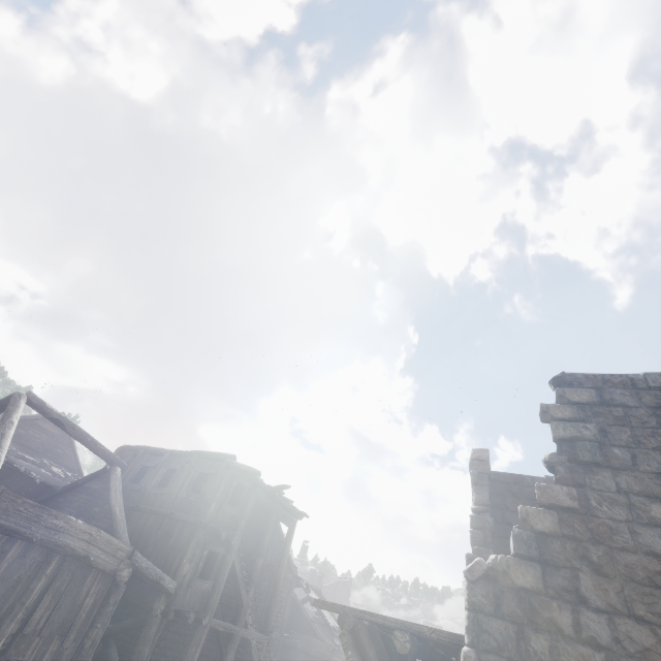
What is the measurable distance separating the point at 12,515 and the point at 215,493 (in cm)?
732

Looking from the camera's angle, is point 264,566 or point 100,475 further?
point 264,566

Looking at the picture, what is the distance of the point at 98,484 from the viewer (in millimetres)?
14211

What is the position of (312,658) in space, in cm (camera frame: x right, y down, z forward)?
(-116, 2108, 2125)

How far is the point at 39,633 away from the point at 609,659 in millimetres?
12516

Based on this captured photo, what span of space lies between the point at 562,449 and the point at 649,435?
141 centimetres

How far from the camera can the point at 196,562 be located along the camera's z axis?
44.0 ft

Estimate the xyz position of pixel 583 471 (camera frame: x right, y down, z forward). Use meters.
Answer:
(4.42, 2.47, 5.78)

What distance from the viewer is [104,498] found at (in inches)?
525

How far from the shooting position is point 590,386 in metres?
6.75

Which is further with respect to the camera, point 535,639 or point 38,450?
point 38,450

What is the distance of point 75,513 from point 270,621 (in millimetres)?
10602

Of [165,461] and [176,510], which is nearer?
[176,510]

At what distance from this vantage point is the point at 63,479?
22.9 meters

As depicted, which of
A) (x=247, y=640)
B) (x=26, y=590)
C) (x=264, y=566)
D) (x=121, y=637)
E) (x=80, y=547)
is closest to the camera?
(x=26, y=590)

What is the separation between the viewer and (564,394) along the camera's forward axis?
6.76m

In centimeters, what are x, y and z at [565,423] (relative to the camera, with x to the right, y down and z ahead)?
(450, 179, 634)

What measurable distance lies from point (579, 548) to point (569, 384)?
3100mm

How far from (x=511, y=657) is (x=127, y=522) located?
55.0ft

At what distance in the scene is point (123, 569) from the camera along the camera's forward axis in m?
10.4

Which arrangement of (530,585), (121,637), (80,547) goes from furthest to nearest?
(121,637), (80,547), (530,585)

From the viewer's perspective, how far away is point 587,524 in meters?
5.27

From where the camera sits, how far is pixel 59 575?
30.0 feet
